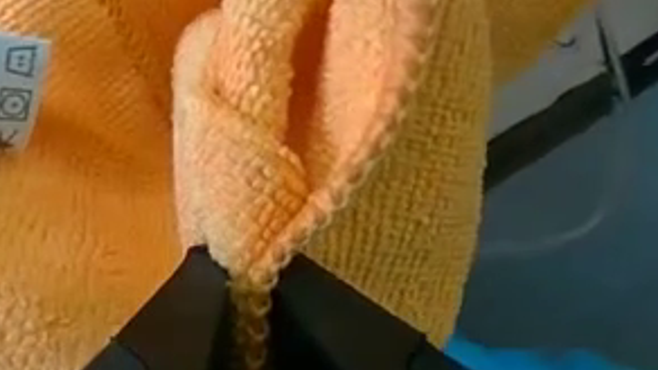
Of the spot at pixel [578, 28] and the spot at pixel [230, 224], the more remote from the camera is the spot at pixel [578, 28].
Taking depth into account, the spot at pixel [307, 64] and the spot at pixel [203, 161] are 20 mm apart.
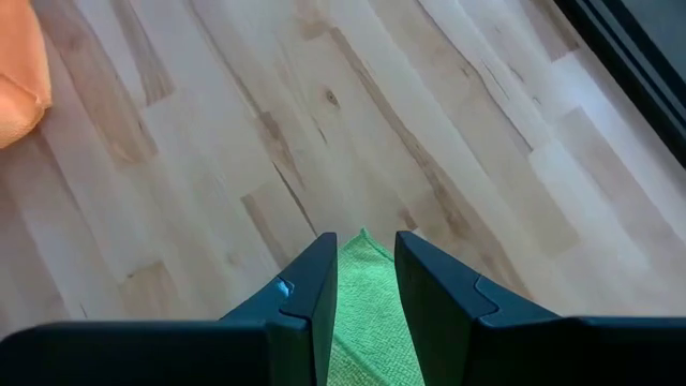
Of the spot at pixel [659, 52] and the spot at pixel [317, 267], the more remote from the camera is the spot at pixel [659, 52].
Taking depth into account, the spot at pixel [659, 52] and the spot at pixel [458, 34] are 216 mm apart.
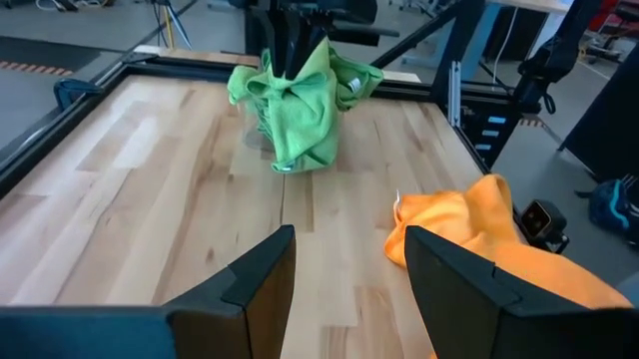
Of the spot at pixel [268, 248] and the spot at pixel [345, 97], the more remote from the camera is the spot at pixel [345, 97].
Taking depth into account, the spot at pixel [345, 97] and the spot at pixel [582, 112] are 3595 mm apart.
